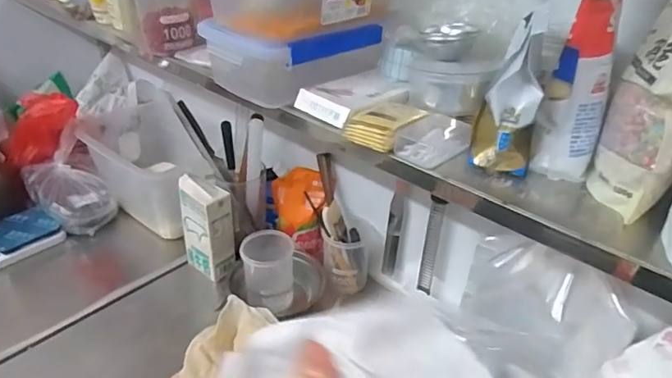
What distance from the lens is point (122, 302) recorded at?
98.9 cm

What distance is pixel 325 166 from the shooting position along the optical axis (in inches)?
40.10

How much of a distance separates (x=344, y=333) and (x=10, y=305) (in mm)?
1010

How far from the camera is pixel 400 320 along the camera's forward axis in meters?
0.329

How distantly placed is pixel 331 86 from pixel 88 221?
2.350 feet

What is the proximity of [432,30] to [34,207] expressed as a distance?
3.321 ft

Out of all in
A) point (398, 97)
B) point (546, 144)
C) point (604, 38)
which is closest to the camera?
point (604, 38)

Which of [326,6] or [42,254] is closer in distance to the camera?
[326,6]

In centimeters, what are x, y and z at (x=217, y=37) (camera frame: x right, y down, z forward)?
(-16.5, -21.2, 71.3)

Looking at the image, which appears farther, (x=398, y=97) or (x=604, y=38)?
(x=398, y=97)

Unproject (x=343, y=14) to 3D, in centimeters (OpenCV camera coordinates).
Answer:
(1.0, -23.6, 68.8)

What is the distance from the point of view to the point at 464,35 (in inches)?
24.82

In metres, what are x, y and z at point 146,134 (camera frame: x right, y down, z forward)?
(-0.489, -0.140, 1.315)

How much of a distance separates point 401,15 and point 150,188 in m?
0.626

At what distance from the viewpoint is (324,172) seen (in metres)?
1.020

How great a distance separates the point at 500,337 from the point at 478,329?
3.5cm

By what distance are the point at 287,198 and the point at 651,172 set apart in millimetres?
718

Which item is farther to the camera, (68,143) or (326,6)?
(68,143)

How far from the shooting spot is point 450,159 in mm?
587

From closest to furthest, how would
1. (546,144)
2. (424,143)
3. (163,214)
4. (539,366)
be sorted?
1. (546,144)
2. (424,143)
3. (539,366)
4. (163,214)

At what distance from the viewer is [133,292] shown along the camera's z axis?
3.311 feet

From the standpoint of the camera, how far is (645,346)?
2.216ft

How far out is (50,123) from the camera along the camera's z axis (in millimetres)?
1152
